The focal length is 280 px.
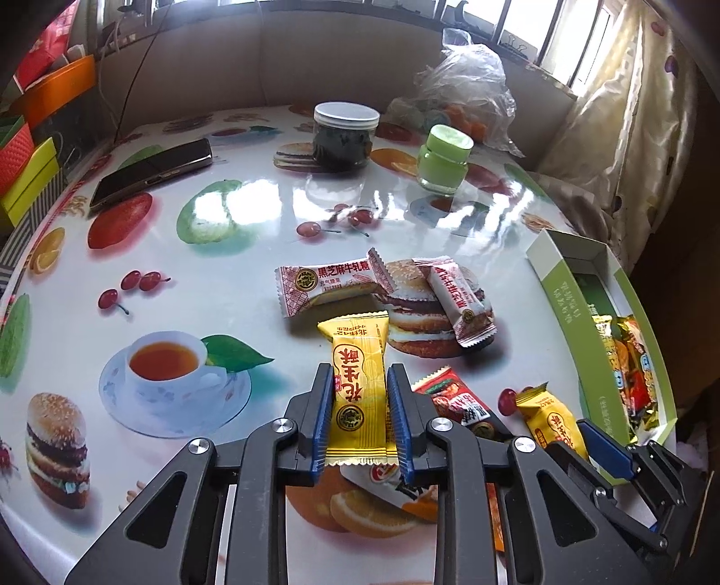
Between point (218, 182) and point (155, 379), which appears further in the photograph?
point (218, 182)

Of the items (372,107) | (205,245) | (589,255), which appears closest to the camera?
(205,245)

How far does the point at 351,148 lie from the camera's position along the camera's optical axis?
0.858 feet

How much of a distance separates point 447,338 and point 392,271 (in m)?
0.063

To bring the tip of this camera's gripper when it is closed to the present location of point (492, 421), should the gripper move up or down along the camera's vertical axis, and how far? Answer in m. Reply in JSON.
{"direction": "down", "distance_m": 0.026}

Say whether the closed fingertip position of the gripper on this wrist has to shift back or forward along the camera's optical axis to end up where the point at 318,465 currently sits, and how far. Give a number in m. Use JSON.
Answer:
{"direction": "back", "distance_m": 0.061}

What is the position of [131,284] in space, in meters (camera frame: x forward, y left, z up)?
(0.157, 0.171, 0.013)

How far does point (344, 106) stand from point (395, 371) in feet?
0.929

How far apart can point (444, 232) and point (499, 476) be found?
0.214 meters

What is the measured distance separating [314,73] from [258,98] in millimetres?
114

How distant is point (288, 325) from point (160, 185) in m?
0.229

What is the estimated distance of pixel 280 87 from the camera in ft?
1.248

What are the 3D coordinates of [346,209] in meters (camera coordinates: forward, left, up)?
(0.233, 0.010, 0.081)

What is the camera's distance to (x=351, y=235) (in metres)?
0.216

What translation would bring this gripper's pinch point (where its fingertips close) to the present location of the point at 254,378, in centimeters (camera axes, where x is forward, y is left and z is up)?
(1.1, 5.7, -0.8)

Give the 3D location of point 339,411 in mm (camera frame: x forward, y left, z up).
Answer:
(110, 8, -46)

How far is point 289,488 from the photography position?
0.370ft

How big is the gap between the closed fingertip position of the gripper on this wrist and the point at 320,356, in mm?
34

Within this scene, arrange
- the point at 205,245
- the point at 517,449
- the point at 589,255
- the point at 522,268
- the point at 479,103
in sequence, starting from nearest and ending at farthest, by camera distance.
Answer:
the point at 517,449
the point at 205,245
the point at 522,268
the point at 589,255
the point at 479,103

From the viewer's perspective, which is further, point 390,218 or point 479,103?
point 479,103

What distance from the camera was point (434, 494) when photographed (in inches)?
4.54

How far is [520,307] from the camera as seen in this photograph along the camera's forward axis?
204 millimetres

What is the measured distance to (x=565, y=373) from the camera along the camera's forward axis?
17.5 centimetres

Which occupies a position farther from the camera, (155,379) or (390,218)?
(390,218)

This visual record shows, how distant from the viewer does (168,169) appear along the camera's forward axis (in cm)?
22.7

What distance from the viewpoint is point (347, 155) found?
26.7 centimetres

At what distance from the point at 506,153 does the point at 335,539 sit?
0.597 m
